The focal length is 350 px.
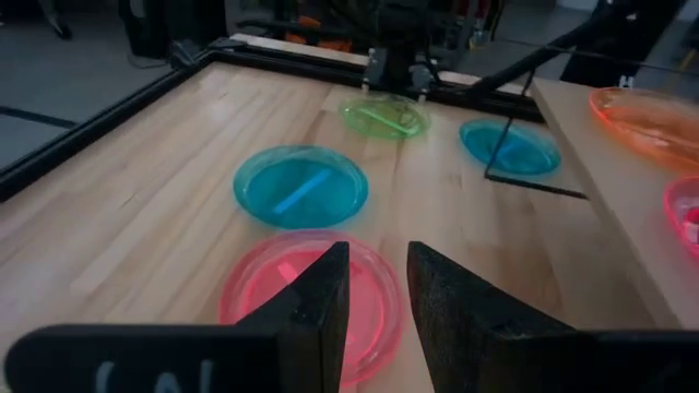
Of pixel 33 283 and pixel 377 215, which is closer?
pixel 33 283

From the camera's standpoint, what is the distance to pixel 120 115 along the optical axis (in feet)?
1.603

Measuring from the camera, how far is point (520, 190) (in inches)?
18.72

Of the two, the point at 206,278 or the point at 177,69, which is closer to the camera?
the point at 206,278

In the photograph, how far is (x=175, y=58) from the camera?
630 mm

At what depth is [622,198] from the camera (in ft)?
0.742

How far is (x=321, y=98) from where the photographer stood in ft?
2.017

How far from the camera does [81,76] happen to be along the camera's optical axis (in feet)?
8.070

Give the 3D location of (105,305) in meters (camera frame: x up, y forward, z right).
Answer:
(-0.085, 0.283, -0.199)

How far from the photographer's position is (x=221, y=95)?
0.581 metres

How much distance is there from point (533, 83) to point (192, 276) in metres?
0.394

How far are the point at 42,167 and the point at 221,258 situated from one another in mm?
247

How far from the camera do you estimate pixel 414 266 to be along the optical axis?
0.095 meters

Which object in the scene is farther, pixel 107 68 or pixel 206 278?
pixel 107 68

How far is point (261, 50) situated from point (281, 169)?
401mm

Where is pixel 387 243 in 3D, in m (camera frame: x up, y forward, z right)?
(-0.046, 0.372, 0.037)

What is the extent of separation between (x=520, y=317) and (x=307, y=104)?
0.571m

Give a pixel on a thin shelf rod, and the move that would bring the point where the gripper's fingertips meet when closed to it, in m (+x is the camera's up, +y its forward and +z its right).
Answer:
(495,152), offset (0.083, 0.367, 0.184)
